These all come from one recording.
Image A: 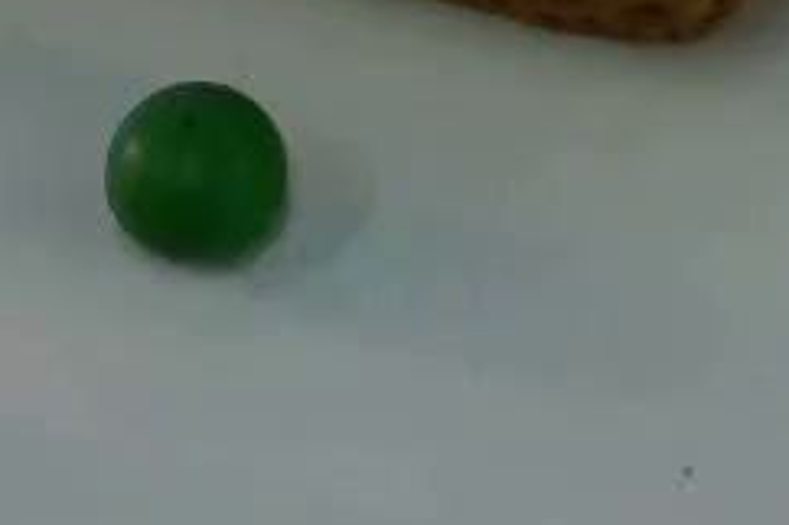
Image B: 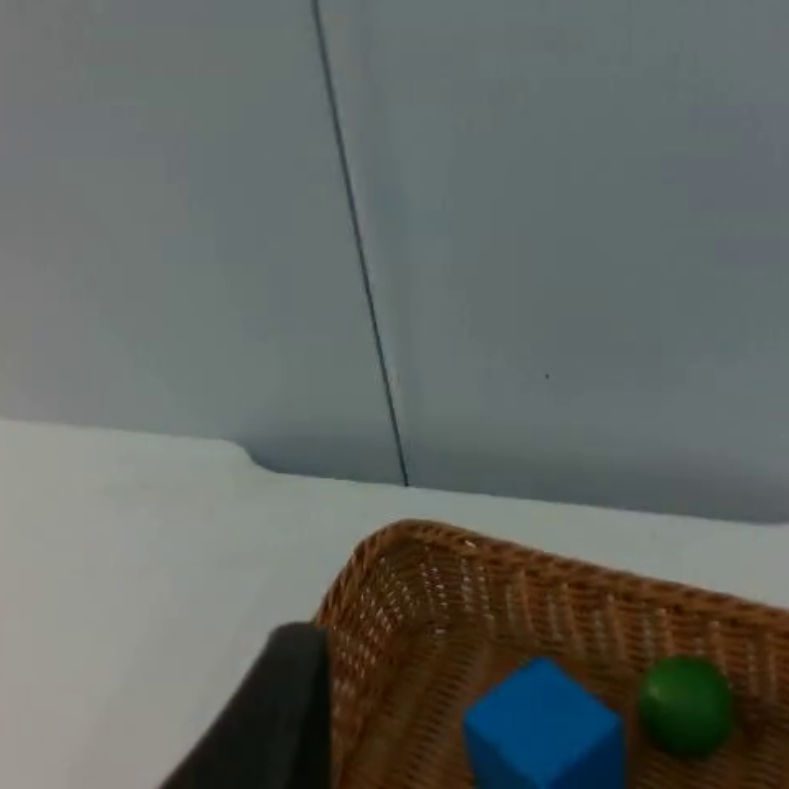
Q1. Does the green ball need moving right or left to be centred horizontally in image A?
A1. right

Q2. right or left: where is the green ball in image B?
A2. right

